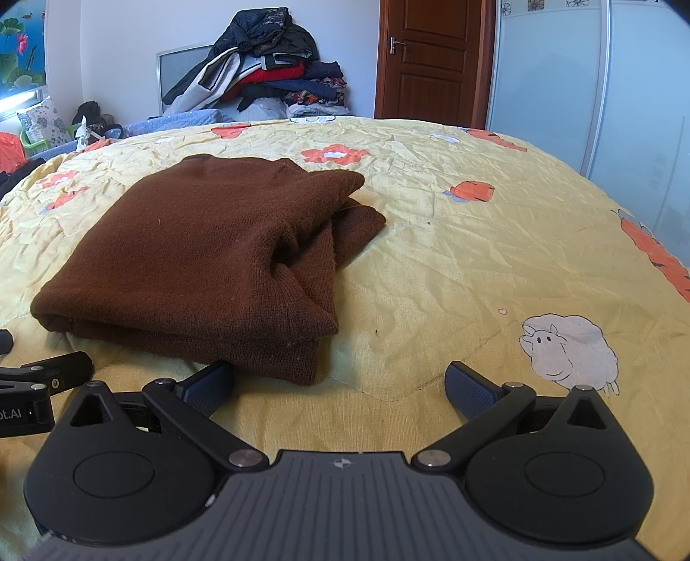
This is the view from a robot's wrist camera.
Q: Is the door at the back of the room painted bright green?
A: No, the door is a reddish-brown colour.
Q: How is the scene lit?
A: The room is brightly lit, with what looks like daylight.
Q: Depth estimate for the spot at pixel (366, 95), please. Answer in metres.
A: 2.157 m
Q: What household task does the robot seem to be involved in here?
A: It seems to be folding or handling a piece of cloth on a bed.
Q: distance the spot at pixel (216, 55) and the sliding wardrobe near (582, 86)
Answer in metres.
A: 2.001 m
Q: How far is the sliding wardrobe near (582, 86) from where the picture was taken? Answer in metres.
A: 0.615 m
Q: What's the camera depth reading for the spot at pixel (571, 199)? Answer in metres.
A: 0.358 m
